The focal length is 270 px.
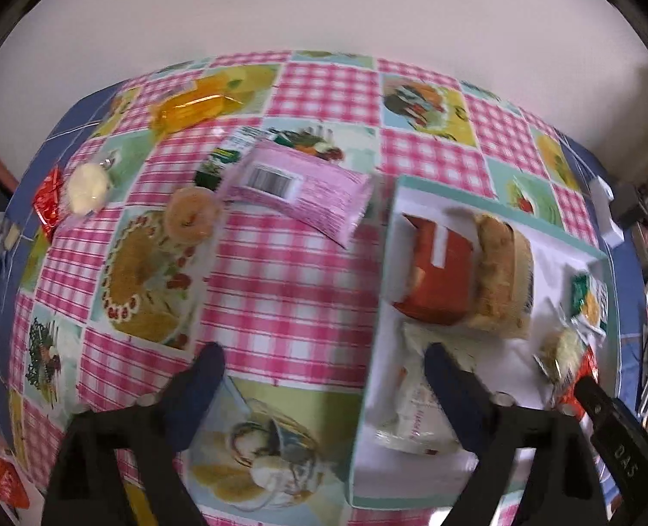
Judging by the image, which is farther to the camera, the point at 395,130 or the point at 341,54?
the point at 341,54

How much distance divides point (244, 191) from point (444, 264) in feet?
0.49

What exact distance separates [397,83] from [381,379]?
1.115 ft

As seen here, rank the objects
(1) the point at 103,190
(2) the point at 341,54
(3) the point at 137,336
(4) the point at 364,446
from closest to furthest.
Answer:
(4) the point at 364,446 < (3) the point at 137,336 < (1) the point at 103,190 < (2) the point at 341,54

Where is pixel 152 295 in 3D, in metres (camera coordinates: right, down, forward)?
(-0.137, 0.025, 0.178)

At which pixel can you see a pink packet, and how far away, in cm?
(298, 192), 17.6 cm

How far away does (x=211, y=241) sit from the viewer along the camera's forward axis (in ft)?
0.65

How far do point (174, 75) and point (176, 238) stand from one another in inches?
12.98

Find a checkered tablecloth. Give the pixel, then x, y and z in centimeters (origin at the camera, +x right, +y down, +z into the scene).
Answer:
(281,287), at (-3.0, 1.7, 18.5)

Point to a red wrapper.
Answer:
(48, 201)

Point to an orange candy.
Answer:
[193,214]

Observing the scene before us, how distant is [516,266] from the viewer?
5.78 inches

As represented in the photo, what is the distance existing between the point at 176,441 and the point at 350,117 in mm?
298

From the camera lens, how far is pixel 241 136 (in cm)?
20.8

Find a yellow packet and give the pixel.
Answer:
(195, 104)

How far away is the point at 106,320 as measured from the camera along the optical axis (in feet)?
0.55

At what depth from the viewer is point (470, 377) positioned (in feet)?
0.26

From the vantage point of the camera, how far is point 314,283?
7.37 inches

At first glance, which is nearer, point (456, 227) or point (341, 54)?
point (456, 227)

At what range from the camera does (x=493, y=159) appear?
0.25m

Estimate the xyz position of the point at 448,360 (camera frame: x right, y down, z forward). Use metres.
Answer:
(0.049, 0.038, 0.091)

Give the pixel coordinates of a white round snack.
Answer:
(85, 188)

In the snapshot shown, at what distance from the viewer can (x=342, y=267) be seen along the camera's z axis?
0.19 meters
